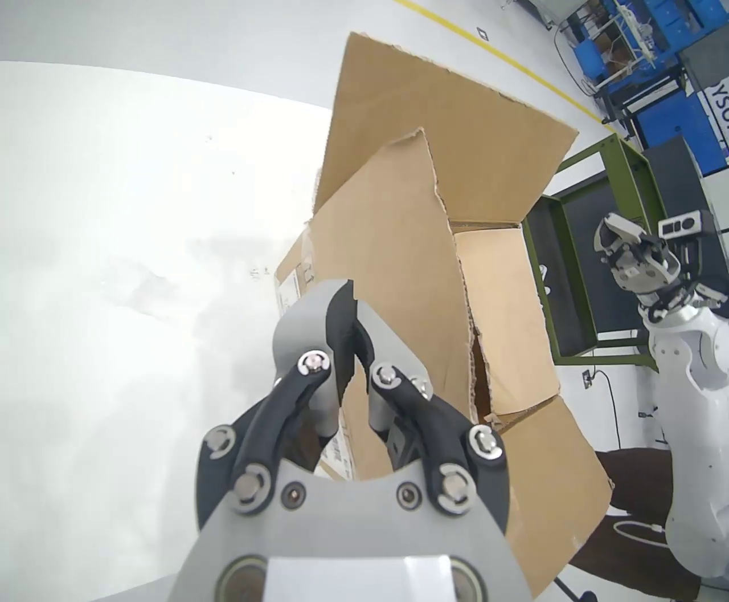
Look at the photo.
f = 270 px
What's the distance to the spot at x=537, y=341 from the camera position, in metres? approximately 0.348m
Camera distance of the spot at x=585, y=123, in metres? approximately 2.972m
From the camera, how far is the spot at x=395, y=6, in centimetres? approximately 165.7cm
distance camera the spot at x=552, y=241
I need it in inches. approximately 44.1in
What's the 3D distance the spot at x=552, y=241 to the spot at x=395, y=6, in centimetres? approximately 186.9cm
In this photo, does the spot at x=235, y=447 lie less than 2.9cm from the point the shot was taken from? no
